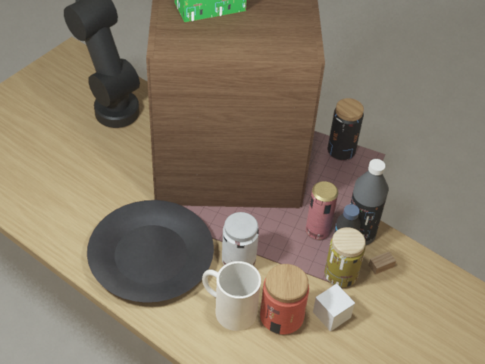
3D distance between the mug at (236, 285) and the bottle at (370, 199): 0.31 m
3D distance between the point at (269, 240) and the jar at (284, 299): 0.25 m
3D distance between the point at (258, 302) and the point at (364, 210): 0.28 m
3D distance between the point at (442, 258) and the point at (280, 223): 0.35 m
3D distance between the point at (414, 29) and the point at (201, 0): 2.15 m
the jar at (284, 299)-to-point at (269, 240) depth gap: 0.24 m
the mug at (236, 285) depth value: 1.58 m
